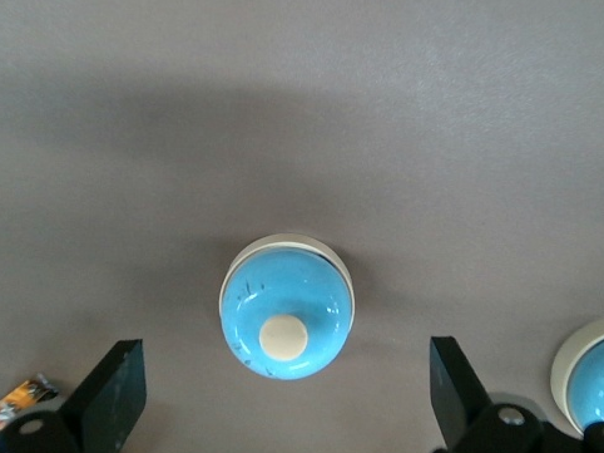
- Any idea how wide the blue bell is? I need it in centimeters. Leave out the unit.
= 6.1
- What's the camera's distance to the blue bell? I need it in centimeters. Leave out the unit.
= 20.3
